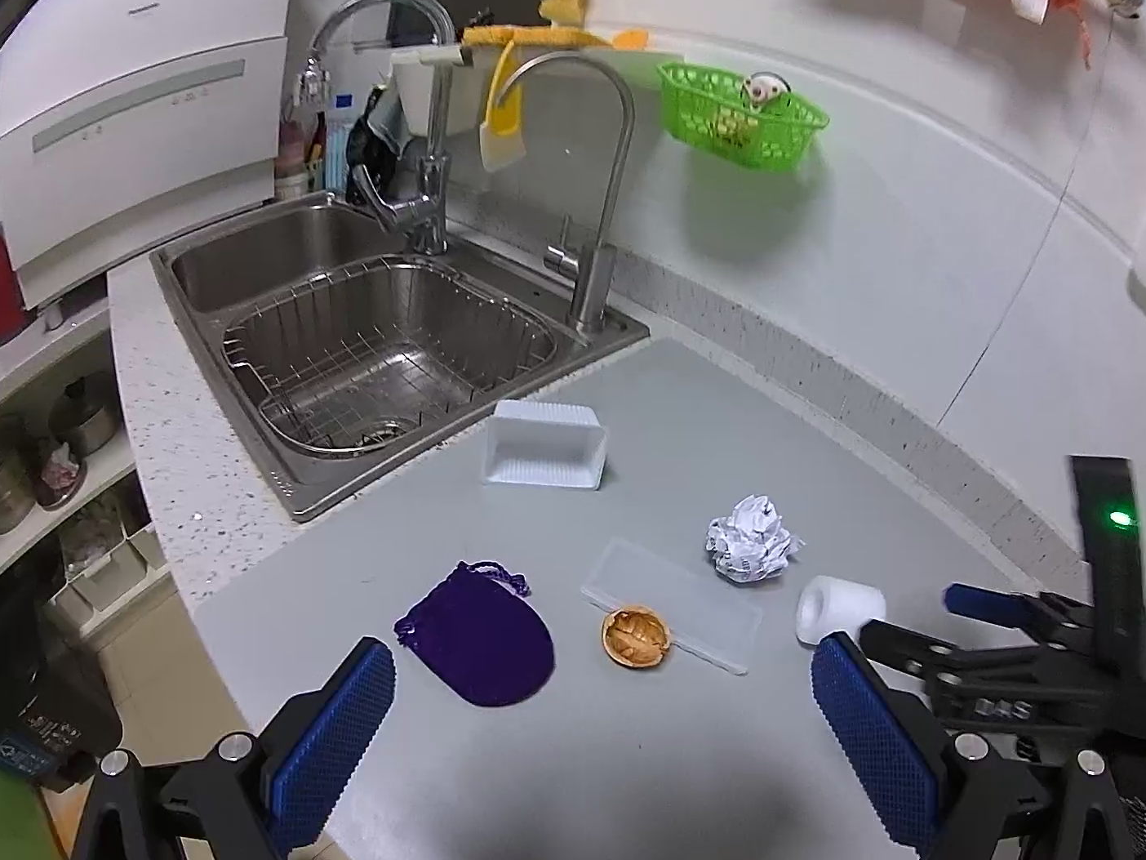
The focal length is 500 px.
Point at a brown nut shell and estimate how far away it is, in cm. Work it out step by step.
Pixel: (636, 639)
Edge pixels: (601, 637), (671, 637)
Size in pixels = 671 - 601 = 70 px
Actual size ≈ 3.8 cm
Depth = focal length * actual size / size in pixels = 500 * 3.8 / 70 = 27.1 cm
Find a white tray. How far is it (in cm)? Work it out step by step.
Pixel: (544, 457)
Edge pixels: (487, 440), (607, 448)
Size in pixels = sqrt((607 - 487)^2 + (448 - 440)^2) = 120 px
Actual size ≈ 8.0 cm
Depth = focal length * actual size / size in pixels = 500 * 8.0 / 120 = 33.3 cm
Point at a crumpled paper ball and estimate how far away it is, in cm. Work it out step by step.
Pixel: (748, 539)
Edge pixels: (713, 565), (783, 524)
Size in pixels = sqrt((783 - 713)^2 + (565 - 524)^2) = 81 px
Actual size ≈ 5.1 cm
Depth = focal length * actual size / size in pixels = 500 * 5.1 / 81 = 31.5 cm
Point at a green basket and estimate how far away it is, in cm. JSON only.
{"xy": [739, 119], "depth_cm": 30.6}
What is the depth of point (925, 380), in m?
0.404
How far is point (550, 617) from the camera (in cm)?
27.6
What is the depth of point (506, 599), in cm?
26.9
